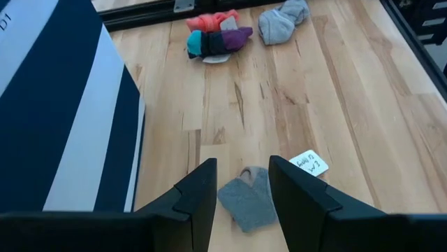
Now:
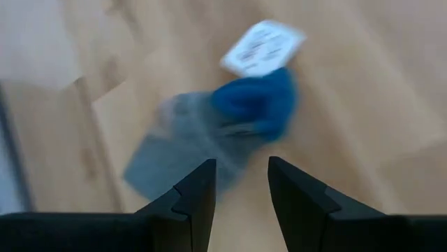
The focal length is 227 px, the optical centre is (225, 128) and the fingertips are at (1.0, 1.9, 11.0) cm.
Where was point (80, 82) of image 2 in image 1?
[199, 132]
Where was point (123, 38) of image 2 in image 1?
[234, 121]
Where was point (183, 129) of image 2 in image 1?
[260, 185]
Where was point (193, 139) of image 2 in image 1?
[265, 192]
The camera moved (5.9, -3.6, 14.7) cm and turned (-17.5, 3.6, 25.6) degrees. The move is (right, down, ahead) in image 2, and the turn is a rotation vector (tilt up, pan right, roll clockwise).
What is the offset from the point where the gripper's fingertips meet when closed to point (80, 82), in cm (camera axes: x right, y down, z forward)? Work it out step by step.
In image 1: (199, 132)
Lens distortion: small
With the camera's turn undone = (199, 132) rotated by (17.5, -3.6, -25.6) degrees = (172, 78)
Shift in x = 172 - 80 = 92 px
Pixels from centre = 172 - 225 = -53 px
Depth = (focal length * move right - pixels from centre * move ahead) / shift = (227 * 5.9 - (-53) * 14.7) / 92 = (1339.3 - (-779.1)) / 92 = 2118.4 / 92 = 23.0 cm
Right of the camera = (x - centre x) * depth / focal length = (80 - 225) * 23.0 / 227 = -14.7 cm
Down from the camera = (y - centre y) * depth / focal length = (82 - 128) * 23.0 / 227 = -4.7 cm
From the fingertips = (right, down, depth) - fingertips = (-14.7, -4.7, 23.0) - (1.0, 1.9, 11.0) = (-15.7, -6.6, 12.0) cm
Would closing now pinch that exact spot? no
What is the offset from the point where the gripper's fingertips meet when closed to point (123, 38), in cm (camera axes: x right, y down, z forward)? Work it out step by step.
In image 1: (234, 121)
Lens distortion: small
With the camera's turn undone = (234, 121) rotated by (17.5, -3.6, -25.6) degrees = (200, 51)
Shift in x = 200 - 123 = 77 px
Pixels from centre = 200 - 225 = -25 px
Depth = (focal length * move right - pixels from centre * move ahead) / shift = (227 * 5.9 - (-25) * 14.7) / 77 = (1339.3 - (-367.5)) / 77 = 1706.8 / 77 = 22.2 cm
Right of the camera = (x - centre x) * depth / focal length = (123 - 225) * 22.2 / 227 = -10.0 cm
Down from the camera = (y - centre y) * depth / focal length = (38 - 128) * 22.2 / 227 = -8.8 cm
From the fingertips = (right, down, depth) - fingertips = (-10.0, -8.8, 22.2) - (1.0, 1.9, 11.0) = (-11.0, -10.7, 11.2) cm
Would closing now pinch that exact spot? no
